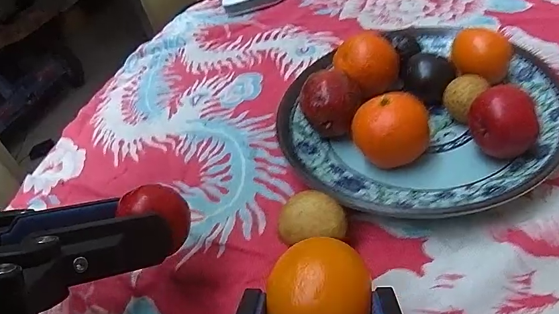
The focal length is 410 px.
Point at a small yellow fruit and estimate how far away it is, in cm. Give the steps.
Position in the image: (311, 213)
Edge pixels: (278, 220), (345, 212)
Apparent size = √((345 - 278)² + (220 - 212)²) = 67 px
True size ≈ 2.5 cm
Distance from the camera = focal length · true size / apparent size = 410 · 2.5 / 67 = 15.3 cm
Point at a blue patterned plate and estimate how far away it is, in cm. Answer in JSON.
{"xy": [452, 180], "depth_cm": 16.9}
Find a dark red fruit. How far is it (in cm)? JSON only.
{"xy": [504, 126], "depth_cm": 15.2}
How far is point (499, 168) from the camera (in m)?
0.166
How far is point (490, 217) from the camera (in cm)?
15.4
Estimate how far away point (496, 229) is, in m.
0.150
